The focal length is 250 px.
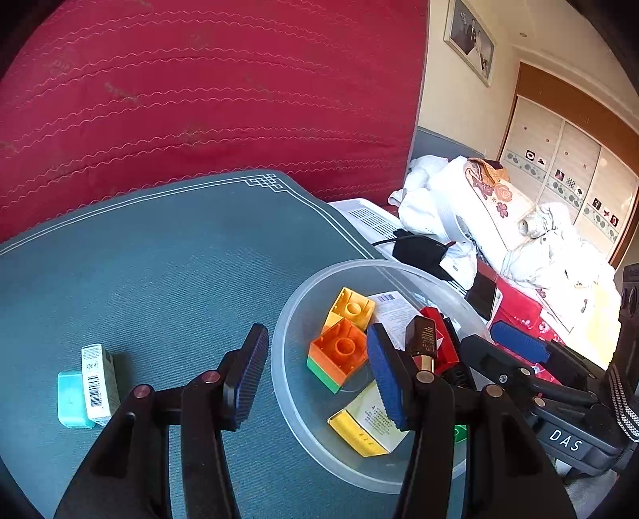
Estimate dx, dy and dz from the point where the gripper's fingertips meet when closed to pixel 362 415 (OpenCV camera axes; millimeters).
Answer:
(30, 60, 3)

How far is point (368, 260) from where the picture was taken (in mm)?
259

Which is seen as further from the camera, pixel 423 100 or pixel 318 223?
pixel 423 100

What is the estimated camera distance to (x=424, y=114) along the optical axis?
1240 millimetres

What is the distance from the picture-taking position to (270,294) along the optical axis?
25.9 centimetres

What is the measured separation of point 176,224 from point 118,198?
187mm

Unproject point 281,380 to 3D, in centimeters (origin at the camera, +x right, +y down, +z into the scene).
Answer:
(-2.3, 7.8, 15.4)

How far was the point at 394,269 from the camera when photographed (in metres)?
0.268

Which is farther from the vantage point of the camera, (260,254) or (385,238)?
(385,238)

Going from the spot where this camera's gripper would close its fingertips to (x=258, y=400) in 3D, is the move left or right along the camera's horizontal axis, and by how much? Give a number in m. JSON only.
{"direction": "left", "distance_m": 0.046}

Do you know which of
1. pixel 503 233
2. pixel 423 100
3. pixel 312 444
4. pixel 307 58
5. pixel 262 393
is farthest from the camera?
pixel 423 100

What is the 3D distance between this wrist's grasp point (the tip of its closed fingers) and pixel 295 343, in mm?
62

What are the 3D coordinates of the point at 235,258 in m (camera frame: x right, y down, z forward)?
(-0.099, -0.010, 0.289)

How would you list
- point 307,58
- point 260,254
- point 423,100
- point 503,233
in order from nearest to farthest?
1. point 260,254
2. point 307,58
3. point 503,233
4. point 423,100

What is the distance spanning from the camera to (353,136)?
74.2 cm

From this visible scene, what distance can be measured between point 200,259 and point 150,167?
0.324m

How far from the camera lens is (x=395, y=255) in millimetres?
571

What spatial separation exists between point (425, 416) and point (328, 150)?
769 millimetres

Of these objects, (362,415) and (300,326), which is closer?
(362,415)

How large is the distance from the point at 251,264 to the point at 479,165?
132.6 cm

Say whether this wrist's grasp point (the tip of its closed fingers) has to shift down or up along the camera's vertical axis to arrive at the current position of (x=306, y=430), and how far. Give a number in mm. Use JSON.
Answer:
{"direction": "down", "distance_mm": 69}

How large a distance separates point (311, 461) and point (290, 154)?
67.1cm

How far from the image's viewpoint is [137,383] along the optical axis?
0.491ft

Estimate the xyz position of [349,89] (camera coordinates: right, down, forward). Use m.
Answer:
(0.105, -0.556, 0.620)

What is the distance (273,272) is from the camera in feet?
0.937

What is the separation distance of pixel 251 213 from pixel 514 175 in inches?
148.94

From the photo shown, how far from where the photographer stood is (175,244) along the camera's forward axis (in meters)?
0.285
